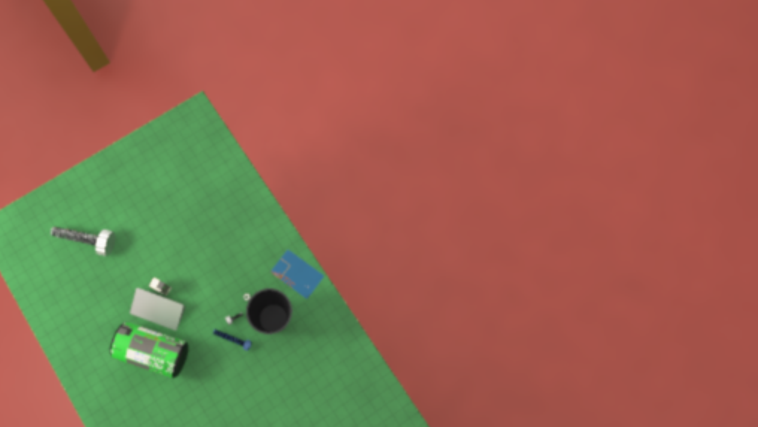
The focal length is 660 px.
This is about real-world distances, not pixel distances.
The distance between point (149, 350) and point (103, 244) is 22 cm.
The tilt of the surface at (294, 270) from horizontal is 0 deg.
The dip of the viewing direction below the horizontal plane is 74 deg.
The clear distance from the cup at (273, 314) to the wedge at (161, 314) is 13 cm.
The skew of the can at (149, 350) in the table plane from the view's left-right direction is 17 deg.
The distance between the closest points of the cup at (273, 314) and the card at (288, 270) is 4 cm.
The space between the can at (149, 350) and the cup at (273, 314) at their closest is 12 cm.
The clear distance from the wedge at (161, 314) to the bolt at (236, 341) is 7 cm.
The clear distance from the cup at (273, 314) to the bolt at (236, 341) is 3 cm.
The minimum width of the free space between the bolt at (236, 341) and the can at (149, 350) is 5 cm.
